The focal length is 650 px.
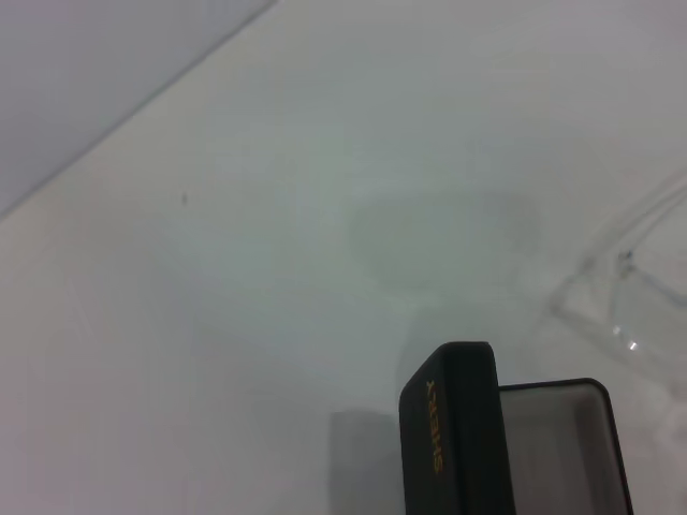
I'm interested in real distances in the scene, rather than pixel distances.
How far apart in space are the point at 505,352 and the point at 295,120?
0.190 m

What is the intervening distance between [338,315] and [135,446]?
115 millimetres

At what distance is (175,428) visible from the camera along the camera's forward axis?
12.23 inches

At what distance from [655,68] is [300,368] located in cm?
30.1

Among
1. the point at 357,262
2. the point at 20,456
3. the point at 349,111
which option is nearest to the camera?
the point at 20,456

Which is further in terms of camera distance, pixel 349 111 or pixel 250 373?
pixel 349 111

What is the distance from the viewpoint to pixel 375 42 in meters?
0.439

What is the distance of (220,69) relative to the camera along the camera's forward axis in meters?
0.429

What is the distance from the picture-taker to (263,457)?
11.92 inches

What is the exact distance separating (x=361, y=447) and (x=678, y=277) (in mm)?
190

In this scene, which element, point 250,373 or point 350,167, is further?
point 350,167

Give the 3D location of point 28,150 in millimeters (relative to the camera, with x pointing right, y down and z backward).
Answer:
(-168, -60, -361)

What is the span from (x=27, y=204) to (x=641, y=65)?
0.387 metres

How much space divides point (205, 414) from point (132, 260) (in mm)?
99

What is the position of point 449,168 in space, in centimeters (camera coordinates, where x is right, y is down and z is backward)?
(6.6, -5.4, -38.6)

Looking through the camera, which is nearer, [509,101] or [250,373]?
[250,373]

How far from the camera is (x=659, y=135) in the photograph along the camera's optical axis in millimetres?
395

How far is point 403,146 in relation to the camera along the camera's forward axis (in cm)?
39.5

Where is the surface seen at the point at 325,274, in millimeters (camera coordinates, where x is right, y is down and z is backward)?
(-6, 7, -351)

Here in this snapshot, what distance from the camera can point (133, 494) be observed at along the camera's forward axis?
29.6 centimetres

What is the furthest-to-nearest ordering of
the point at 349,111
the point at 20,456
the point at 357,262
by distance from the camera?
the point at 349,111, the point at 357,262, the point at 20,456

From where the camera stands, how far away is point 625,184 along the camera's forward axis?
0.377 metres

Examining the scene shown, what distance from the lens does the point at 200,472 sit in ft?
0.984
